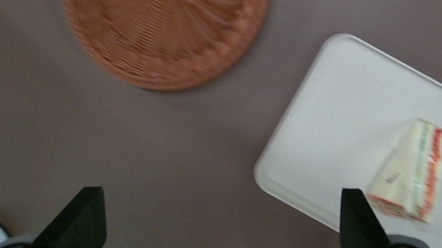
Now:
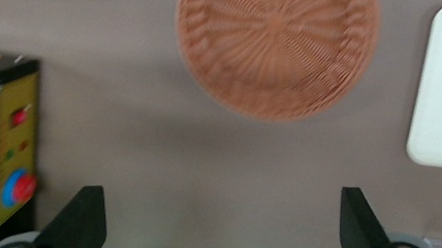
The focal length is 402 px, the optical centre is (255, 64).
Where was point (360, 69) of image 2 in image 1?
[227, 60]
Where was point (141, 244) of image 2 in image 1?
out of view
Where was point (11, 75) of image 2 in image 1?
out of view
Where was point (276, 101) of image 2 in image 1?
[137, 64]
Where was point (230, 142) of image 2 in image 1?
[83, 92]
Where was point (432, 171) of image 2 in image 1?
[274, 204]
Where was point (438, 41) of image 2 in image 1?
[323, 69]
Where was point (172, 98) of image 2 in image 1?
[44, 25]
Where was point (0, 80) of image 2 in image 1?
out of view
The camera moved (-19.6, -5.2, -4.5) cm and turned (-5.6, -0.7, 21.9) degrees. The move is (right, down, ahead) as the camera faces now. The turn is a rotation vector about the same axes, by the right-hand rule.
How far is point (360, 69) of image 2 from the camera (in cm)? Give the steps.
In image 1: (227, 60)
Lens distortion: small
Corrected for the turn = (227, 60) rotated by (5.6, 0.7, -21.9) degrees = (225, 31)
Parallax in x = 225 - 360 = -135 px
Pixels from centre = 225 - 255 = -30 px
Depth = (focal length * move right - pixels from centre * move ahead) / parallax = (402 * (-19.6) - (-30) * (-4.5)) / (-135) = (-7879.2 - 135) / (-135) = -8014.2 / (-135) = 59.4 cm
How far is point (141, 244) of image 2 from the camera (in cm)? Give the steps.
In image 1: out of view, so can't triangulate
Depth by eye ~ 73.1 cm
